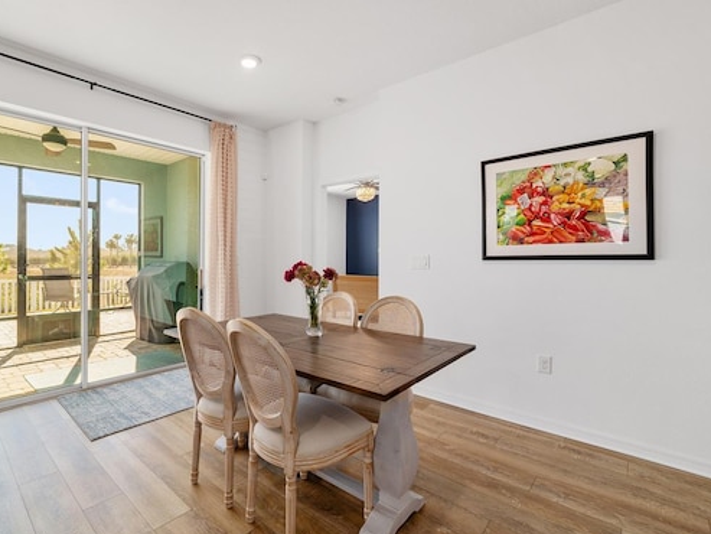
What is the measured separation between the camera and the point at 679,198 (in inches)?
95.5

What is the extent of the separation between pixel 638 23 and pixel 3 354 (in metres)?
5.23

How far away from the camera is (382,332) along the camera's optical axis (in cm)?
233

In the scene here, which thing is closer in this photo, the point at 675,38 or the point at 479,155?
the point at 675,38

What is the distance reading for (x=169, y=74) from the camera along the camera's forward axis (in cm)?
310

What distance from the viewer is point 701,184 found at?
7.79 feet

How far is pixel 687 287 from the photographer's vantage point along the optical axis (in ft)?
7.95

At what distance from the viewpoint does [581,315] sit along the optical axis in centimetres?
272

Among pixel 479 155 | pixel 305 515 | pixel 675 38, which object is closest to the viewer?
pixel 305 515

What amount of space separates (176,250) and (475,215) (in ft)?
9.99

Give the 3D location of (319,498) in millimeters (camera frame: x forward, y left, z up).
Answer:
(1899, 195, -1176)

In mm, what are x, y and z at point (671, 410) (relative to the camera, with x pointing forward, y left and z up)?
(2474, -1858, -853)

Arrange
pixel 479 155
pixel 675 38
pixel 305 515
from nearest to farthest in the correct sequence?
1. pixel 305 515
2. pixel 675 38
3. pixel 479 155

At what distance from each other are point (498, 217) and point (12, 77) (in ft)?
12.8

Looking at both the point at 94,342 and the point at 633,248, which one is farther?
the point at 94,342

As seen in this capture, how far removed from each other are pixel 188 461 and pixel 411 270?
2282mm

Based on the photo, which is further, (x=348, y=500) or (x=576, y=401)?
(x=576, y=401)

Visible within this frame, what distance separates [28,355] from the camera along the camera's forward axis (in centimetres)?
292

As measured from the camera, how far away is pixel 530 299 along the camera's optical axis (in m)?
2.89

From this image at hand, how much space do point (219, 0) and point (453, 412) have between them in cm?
336

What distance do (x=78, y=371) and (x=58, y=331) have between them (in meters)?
0.41

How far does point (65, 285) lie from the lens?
119 inches

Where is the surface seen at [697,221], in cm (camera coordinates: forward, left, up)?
(239, -194, 27)
